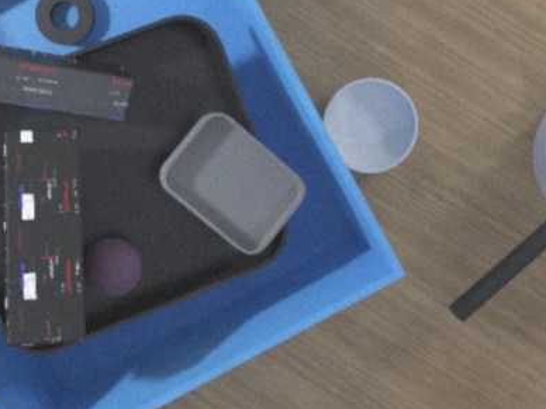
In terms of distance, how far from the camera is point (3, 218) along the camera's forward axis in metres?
0.882

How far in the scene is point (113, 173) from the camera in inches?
35.55

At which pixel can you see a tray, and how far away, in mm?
(232, 183), 877 mm

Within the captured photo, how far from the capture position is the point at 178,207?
92.1 centimetres

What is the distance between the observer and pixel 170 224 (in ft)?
3.021

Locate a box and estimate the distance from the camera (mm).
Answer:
(31, 79), 814 mm

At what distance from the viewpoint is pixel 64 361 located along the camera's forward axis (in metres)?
1.053

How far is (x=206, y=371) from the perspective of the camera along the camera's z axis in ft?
2.771

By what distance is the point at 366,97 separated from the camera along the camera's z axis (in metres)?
1.033

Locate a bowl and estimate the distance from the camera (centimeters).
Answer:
(372, 124), 103.8 centimeters

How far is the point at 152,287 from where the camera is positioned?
92.2cm
